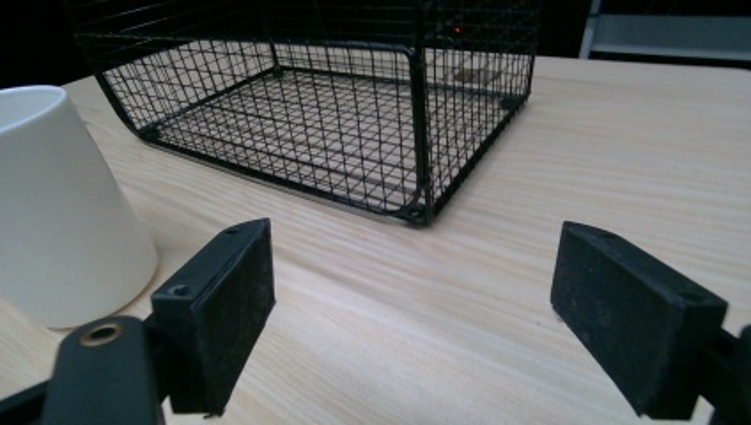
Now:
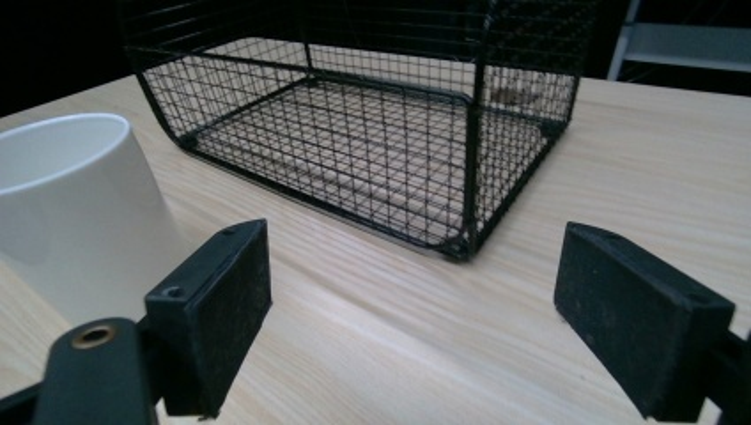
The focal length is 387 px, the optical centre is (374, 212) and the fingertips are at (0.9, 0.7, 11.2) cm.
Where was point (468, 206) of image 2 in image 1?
[421, 168]
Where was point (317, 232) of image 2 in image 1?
[279, 209]
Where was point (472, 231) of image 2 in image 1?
[428, 195]
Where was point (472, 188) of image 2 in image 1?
[422, 149]
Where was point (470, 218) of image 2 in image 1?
[423, 180]
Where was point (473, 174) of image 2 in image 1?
[423, 135]
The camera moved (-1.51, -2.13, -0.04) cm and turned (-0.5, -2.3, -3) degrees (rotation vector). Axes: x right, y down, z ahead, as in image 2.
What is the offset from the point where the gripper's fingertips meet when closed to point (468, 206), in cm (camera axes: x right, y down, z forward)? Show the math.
Match in image 1: (421, 168)
Lens distortion: small
With the camera's turn undone = (421, 168) rotated by (0.5, 2.3, 3) degrees = (439, 167)
Disparity in y = 167 − 206 = -39 px
Pixels from centre = 167 − 212 = -45 px
Depth = (focal length × move down − pixels from centre × move ahead) ÷ disparity = (387 × (-2.13) − (-45) × (-0.04)) ÷ (-39) = (-824.31 − 1.8) ÷ (-39) = -826.11 ÷ (-39) = 21.2 cm
Right of the camera = (x − centre x) × depth ÷ focal length = (468 − 374) × 21.2 ÷ 387 = 5.1 cm
Down from the camera = (y − centre y) × depth ÷ focal length = (206 − 212) × 21.2 ÷ 387 = -0.3 cm
From the fingertips = (right, down, depth) − fingertips = (5.1, -0.3, 21.2) − (0.9, 0.7, 11.2) = (4.2, -1.0, 10.0) cm
Would closing now pinch that exact spot? no
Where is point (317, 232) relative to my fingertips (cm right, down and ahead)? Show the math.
Match in image 1: (279, 209)
Lens distortion: small
With the camera's turn undone = (279, 209) rotated by (0.5, 2.3, 3) degrees = (296, 201)
Disparity in y = 201 − 232 = -31 px
Pixels from centre = 201 − 212 = -11 px
Depth = (focal length × move down − pixels from centre × move ahead) ÷ disparity = (387 × (-2.13) − (-11) × (-0.04)) ÷ (-31) = (-824.31 − 0.44) ÷ (-31) = -824.75 ÷ (-31) = 26.6 cm
Right of the camera = (x − centre x) × depth ÷ focal length = (317 − 374) × 26.6 ÷ 387 = -3.9 cm
Down from the camera = (y − centre y) × depth ÷ focal length = (232 − 212) × 26.6 ÷ 387 = 1.4 cm
From the fingertips = (right, down, depth) − fingertips = (-3.9, 1.4, 26.6) − (0.9, 0.7, 11.2) = (-4.8, 0.7, 15.4) cm
Would closing now pinch that exact spot? no
